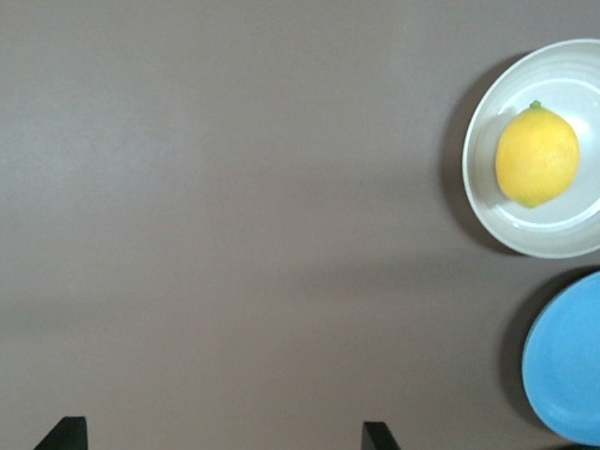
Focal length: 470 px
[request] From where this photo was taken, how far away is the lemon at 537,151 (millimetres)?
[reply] The lemon at 537,151 sits about 393 mm away.
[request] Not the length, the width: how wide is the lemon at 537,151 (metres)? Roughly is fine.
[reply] Around 0.07 m across.
